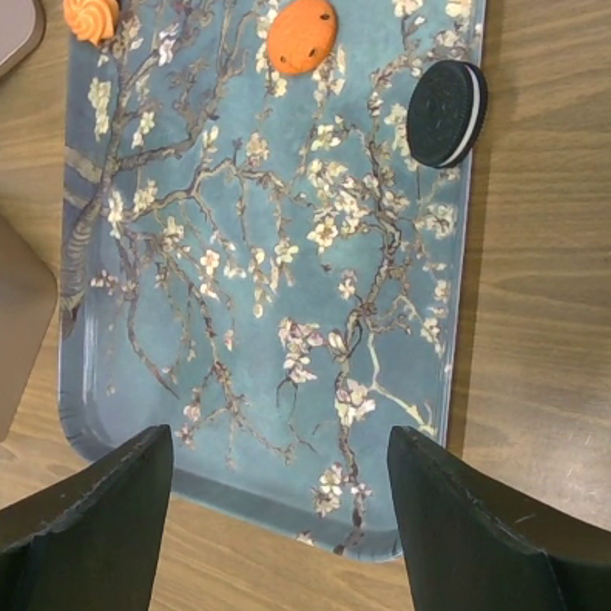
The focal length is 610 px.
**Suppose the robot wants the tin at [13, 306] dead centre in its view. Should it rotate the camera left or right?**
left

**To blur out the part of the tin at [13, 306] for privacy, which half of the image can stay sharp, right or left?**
right

